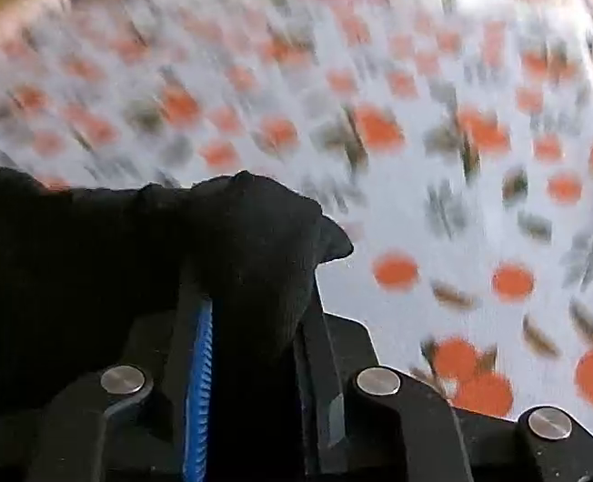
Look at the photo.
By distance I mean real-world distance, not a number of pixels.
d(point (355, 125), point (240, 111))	82 millimetres
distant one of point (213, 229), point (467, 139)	point (467, 139)
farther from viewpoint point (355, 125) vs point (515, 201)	point (355, 125)
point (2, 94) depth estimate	441 millimetres
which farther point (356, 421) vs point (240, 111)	point (240, 111)
